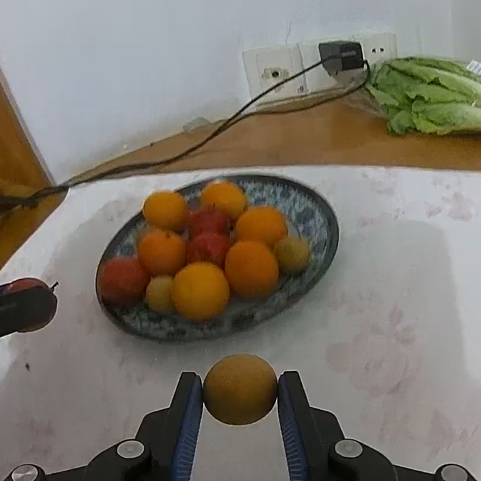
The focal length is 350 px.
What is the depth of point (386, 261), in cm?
22.0
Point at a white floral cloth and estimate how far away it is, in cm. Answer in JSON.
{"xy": [478, 324], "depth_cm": 17.1}
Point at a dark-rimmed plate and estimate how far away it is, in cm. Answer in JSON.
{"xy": [309, 215], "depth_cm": 25.3}
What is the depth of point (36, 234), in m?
0.361
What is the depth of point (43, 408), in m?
0.193
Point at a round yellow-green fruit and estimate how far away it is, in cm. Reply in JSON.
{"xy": [239, 386], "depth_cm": 11.1}
